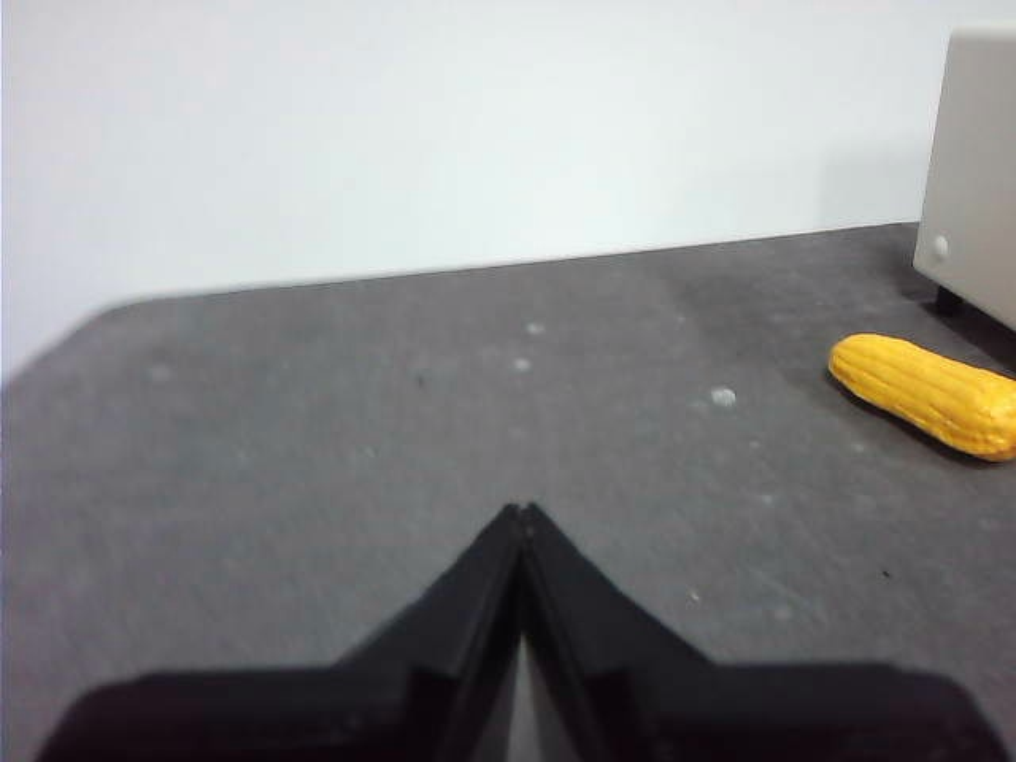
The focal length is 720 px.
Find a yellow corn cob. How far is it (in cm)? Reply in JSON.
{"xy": [961, 404], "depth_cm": 37.3}
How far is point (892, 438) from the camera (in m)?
0.41
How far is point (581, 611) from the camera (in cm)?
8.9
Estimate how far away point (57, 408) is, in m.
0.53
